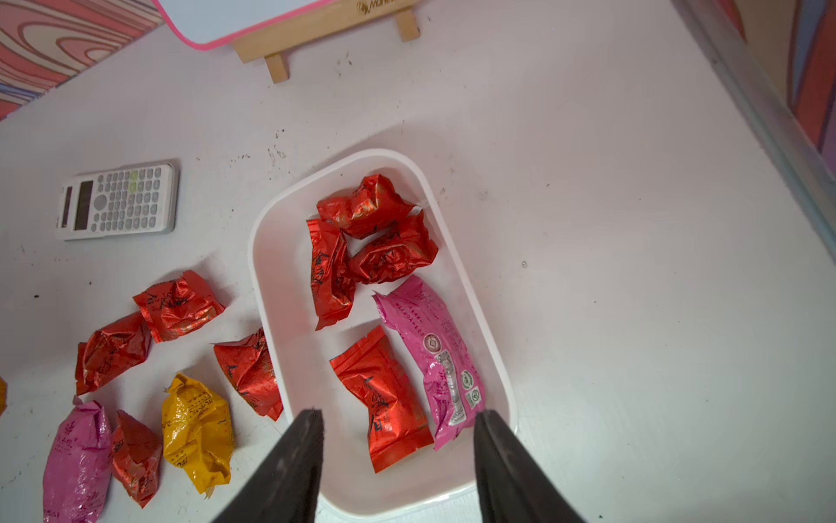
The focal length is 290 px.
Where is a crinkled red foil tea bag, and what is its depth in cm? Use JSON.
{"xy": [178, 303], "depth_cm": 30.7}
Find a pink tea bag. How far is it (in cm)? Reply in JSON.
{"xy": [413, 309], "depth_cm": 24.7}
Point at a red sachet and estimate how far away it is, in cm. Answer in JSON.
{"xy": [367, 367], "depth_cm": 25.9}
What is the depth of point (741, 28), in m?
0.276
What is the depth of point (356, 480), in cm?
24.3
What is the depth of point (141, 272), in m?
0.350
